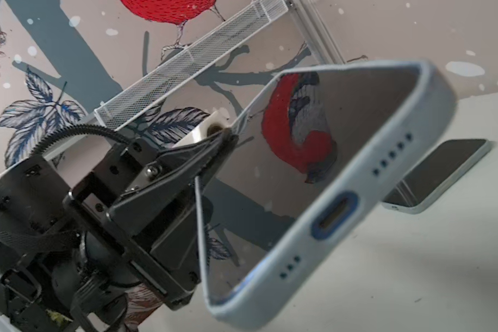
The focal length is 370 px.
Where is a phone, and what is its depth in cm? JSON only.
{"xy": [338, 127], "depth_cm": 9.3}
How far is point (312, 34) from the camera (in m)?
0.89
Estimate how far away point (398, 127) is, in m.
0.07
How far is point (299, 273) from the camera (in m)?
0.08
